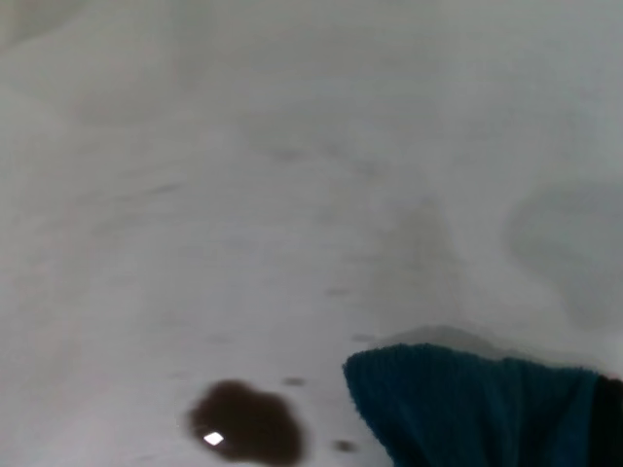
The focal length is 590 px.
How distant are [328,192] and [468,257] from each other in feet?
0.19

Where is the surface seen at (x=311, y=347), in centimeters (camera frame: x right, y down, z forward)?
(-0.3, 4.1, 21.1)

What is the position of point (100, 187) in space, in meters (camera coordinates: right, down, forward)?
(-0.084, -0.019, 0.230)

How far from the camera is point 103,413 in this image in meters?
0.21

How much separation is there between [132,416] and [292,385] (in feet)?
0.19

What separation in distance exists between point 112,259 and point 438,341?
0.12 metres

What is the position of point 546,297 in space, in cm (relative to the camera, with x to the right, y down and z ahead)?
(8.1, 2.2, 21.1)

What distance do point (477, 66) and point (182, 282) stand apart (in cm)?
14.0

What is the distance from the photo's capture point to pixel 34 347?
21.8cm

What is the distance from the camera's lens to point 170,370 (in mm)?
213

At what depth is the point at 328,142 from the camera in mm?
229

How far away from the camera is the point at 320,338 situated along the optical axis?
0.695 feet

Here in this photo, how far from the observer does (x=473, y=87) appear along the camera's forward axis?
0.23m

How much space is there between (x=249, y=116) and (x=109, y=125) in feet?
0.18

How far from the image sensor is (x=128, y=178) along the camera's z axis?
0.23 m

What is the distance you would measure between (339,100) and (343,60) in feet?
0.06

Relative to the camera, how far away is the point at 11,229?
228mm

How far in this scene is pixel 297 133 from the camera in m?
0.23
